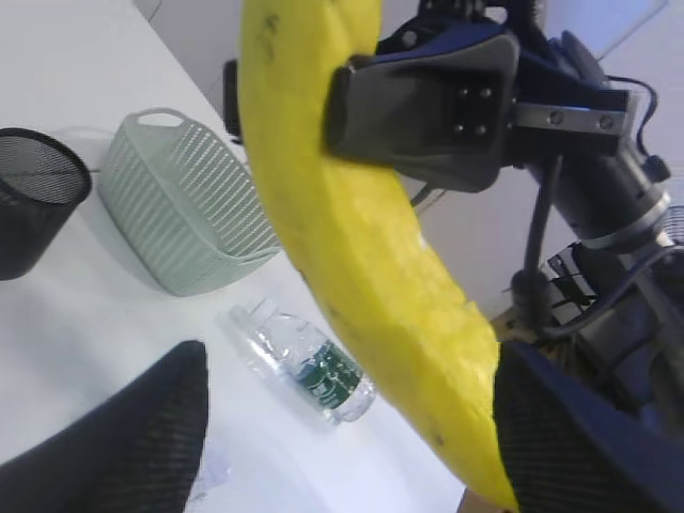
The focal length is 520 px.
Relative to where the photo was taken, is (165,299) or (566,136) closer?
(566,136)

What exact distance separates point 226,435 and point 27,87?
47.0cm

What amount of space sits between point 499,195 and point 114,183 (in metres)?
1.332

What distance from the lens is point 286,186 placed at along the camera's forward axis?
0.183 meters

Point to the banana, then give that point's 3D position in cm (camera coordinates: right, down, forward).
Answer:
(353, 246), at (0.4, 0.3, 18.6)

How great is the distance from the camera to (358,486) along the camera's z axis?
1.922ft

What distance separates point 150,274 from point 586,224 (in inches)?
17.29

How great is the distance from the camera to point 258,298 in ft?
2.214

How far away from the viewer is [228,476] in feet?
1.553

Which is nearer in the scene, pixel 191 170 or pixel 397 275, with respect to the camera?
pixel 397 275

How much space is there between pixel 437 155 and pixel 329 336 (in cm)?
57.0

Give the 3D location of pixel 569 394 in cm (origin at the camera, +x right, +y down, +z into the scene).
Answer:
(3.9, 2.7, 9.1)

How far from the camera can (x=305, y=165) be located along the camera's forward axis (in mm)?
178

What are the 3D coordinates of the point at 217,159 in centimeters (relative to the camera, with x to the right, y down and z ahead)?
(-16.2, -10.2, 67.9)

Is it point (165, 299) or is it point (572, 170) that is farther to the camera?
point (165, 299)

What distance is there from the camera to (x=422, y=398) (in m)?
0.202

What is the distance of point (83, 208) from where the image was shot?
57.1cm

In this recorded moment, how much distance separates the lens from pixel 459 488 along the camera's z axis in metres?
0.714
